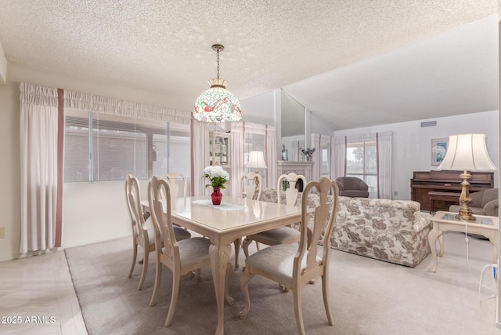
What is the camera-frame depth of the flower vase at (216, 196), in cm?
249.6
